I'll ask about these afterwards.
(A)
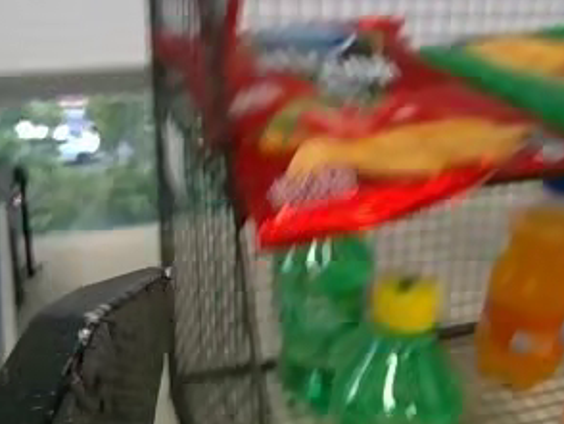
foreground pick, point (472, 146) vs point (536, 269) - Point (472, 146)
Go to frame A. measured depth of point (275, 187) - 0.256 metres
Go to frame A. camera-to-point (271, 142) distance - 0.276 metres
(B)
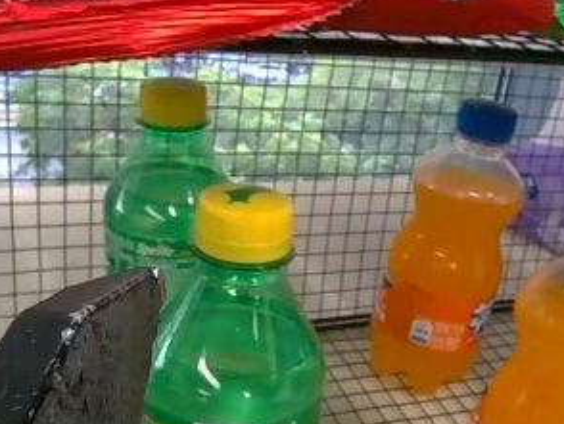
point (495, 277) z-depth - 0.371 metres
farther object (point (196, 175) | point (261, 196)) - Point (196, 175)
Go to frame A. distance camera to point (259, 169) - 0.265 metres
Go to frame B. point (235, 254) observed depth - 0.215 metres
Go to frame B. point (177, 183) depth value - 0.327 metres
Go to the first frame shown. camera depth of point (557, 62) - 0.396 metres
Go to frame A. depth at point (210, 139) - 0.269 metres
